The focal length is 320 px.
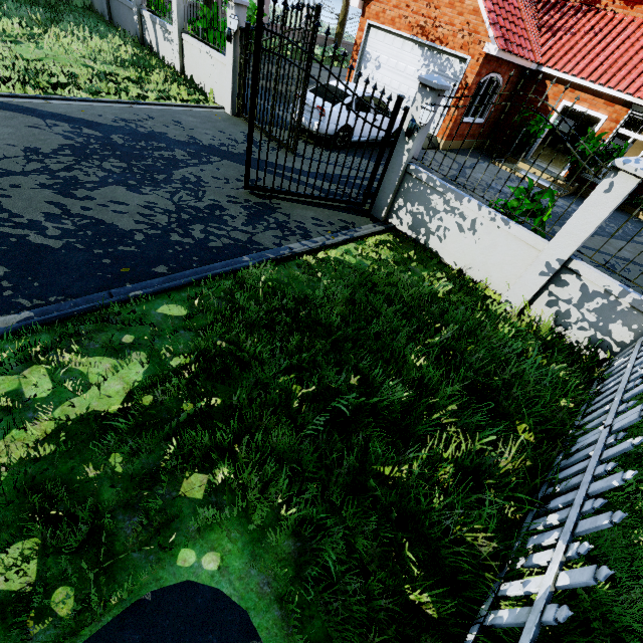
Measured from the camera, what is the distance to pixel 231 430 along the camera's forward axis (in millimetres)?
2910

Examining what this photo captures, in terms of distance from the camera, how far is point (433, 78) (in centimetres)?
541

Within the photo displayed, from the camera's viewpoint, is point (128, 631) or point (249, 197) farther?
point (249, 197)

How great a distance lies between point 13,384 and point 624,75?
60.7 feet

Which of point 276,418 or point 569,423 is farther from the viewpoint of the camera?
point 569,423

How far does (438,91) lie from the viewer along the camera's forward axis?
18.1 feet

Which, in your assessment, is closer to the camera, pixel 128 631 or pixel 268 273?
pixel 128 631

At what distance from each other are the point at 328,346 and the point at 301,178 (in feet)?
17.1

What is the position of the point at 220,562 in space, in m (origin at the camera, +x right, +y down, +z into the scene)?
(-0.74, 1.77, 2.36)

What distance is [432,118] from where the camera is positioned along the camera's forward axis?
590 centimetres

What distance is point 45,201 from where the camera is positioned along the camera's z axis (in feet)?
15.7

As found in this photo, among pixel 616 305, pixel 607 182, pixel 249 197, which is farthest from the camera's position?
pixel 249 197

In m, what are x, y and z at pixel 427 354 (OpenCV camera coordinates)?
(1.35, 0.42, 4.09)

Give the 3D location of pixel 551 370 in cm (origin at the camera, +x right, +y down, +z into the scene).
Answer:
(297, 63, 416)

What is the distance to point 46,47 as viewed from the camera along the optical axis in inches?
357

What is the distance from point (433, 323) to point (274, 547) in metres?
3.53

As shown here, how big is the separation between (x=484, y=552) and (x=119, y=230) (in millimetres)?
5760

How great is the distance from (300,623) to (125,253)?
4549 mm

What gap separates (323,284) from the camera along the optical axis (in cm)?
509

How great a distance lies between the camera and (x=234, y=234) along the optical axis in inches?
213

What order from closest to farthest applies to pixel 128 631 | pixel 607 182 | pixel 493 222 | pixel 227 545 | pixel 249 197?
pixel 128 631 < pixel 227 545 < pixel 607 182 < pixel 493 222 < pixel 249 197

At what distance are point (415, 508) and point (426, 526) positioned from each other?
0.15m

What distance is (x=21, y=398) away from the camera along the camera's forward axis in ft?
9.30
